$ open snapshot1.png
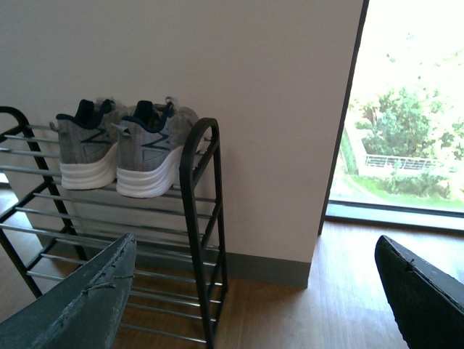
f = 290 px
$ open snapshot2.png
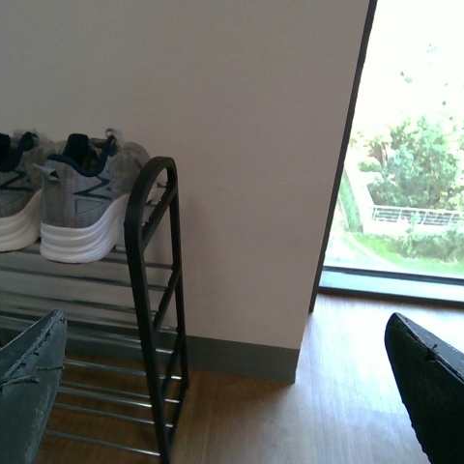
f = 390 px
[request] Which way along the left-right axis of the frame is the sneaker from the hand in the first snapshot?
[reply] Left
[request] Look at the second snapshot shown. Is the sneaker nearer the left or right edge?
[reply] Left
